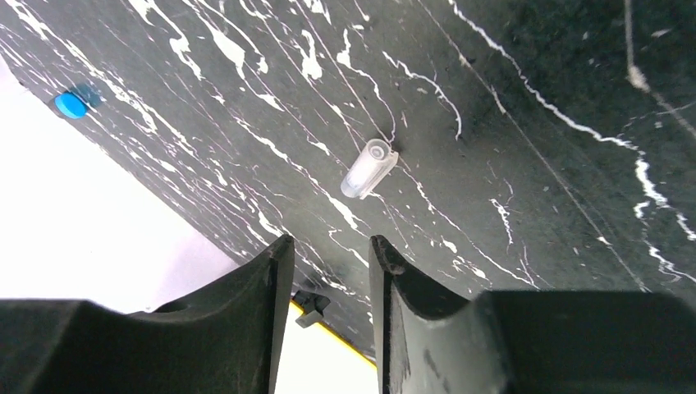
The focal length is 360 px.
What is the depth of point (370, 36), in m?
0.12
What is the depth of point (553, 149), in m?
0.11
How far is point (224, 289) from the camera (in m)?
0.09
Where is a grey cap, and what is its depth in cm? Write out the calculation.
Pixel: (367, 169)
Endpoints: (355, 161), (382, 180)
Apparent span = √((382 − 355)² + (180 − 161)²) = 33 px
Physical span ≈ 1.5 cm
Distance from the camera = focal length × physical span / apparent span = 360 × 1.5 / 33 = 16.4 cm
